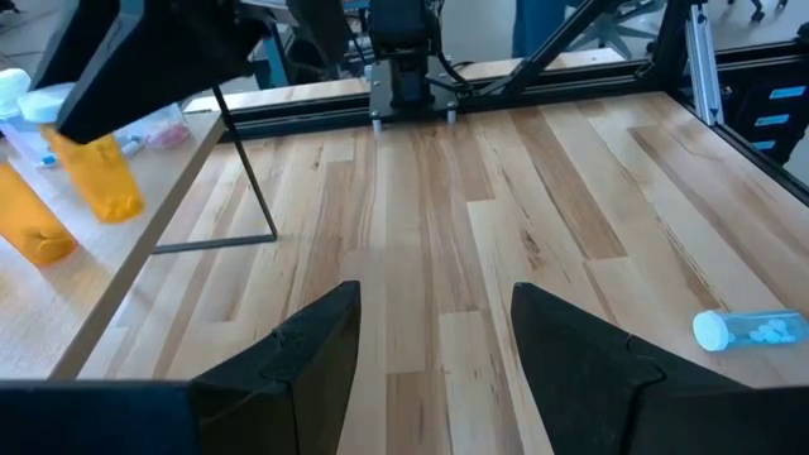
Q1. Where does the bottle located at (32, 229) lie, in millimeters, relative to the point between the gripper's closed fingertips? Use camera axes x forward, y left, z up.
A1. (96, 201, 20)

